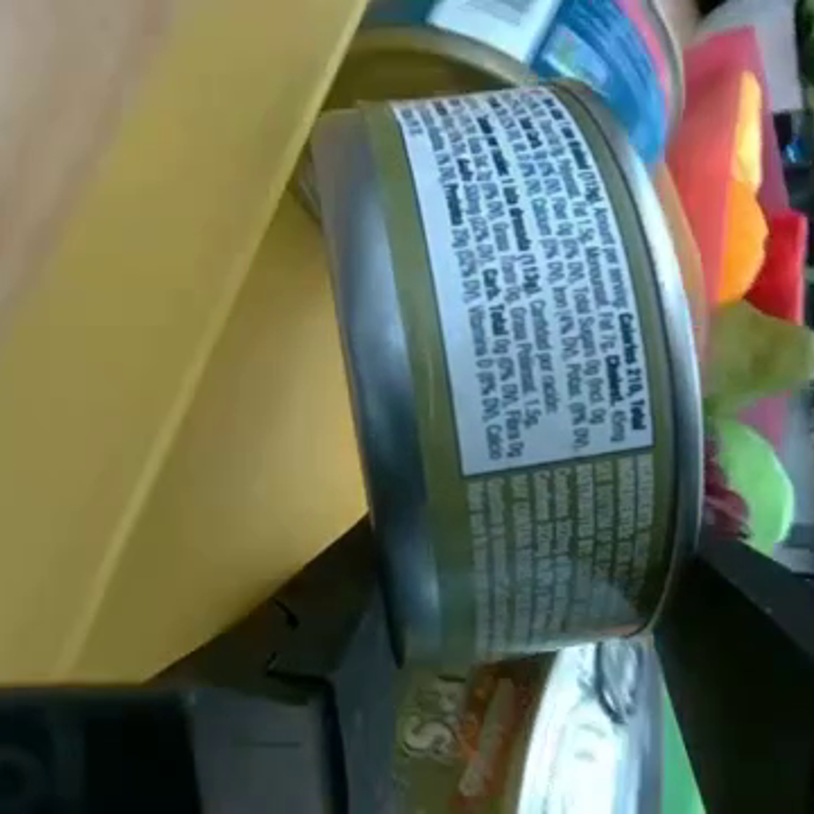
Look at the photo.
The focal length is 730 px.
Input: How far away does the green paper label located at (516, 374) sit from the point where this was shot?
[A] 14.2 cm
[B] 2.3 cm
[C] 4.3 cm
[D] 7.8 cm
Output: D
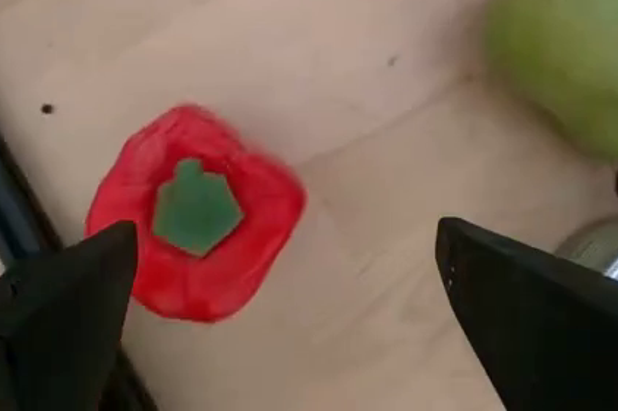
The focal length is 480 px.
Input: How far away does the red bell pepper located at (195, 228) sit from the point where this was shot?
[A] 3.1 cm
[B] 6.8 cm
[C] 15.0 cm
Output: C
